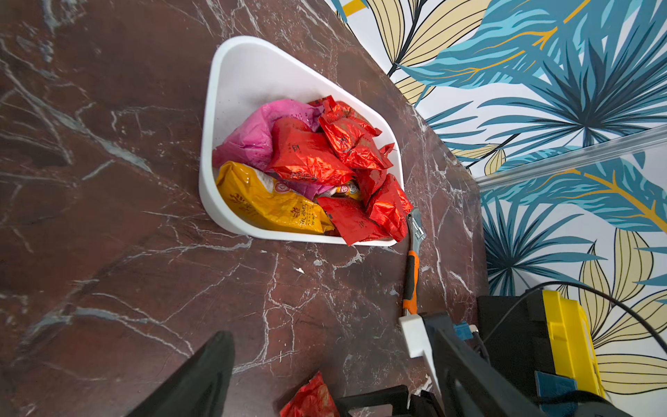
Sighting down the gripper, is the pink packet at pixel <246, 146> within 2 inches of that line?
no
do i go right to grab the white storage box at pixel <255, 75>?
no
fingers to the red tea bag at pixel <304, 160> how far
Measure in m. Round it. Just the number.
0.14
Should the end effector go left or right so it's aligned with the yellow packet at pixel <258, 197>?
left
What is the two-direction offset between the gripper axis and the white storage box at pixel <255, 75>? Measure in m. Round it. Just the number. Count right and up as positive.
[-0.07, 0.09]
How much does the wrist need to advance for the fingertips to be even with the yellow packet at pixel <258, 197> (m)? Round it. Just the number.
0.11
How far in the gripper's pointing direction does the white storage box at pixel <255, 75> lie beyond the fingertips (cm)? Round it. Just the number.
19
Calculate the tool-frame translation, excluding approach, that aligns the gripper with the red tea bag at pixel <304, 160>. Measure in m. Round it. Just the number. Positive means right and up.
[-0.02, 0.03]
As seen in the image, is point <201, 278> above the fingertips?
yes
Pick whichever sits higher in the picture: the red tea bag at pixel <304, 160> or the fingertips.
the red tea bag at pixel <304, 160>
